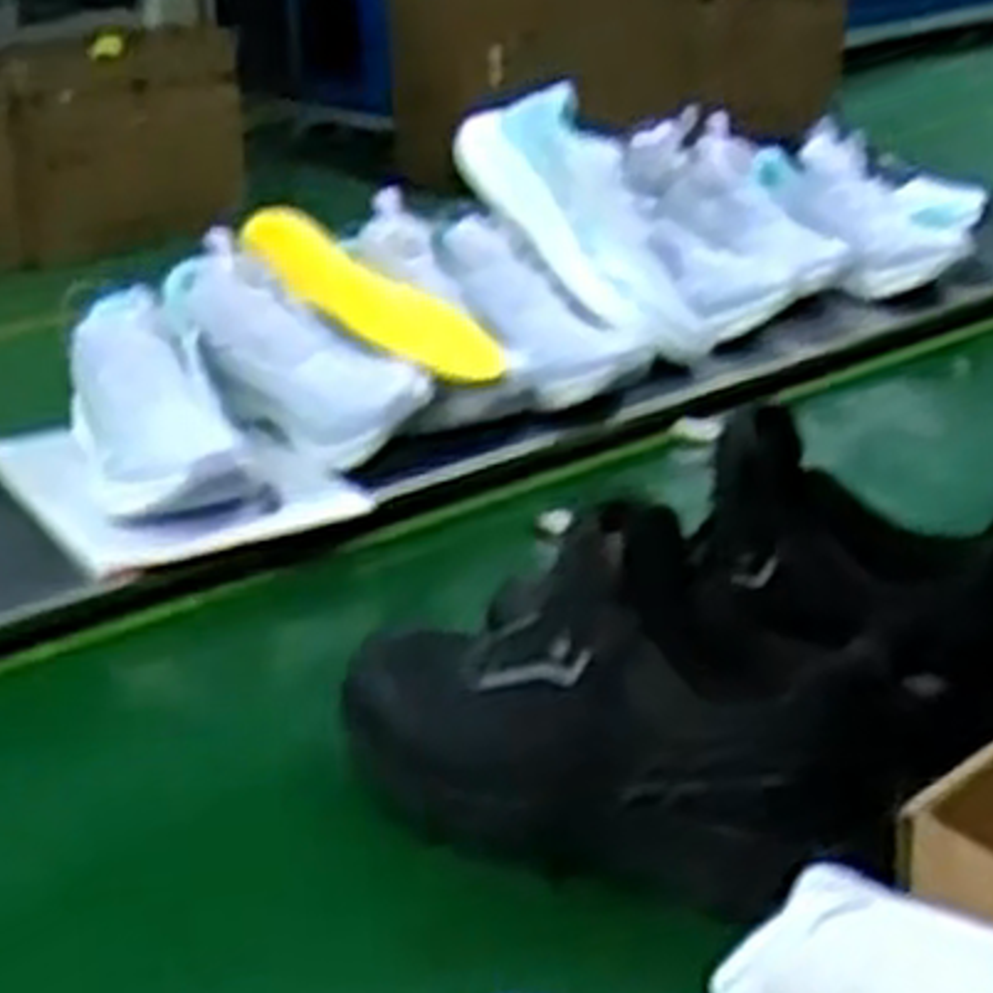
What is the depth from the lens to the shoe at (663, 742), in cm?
85.8
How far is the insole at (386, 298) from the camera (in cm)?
133.9
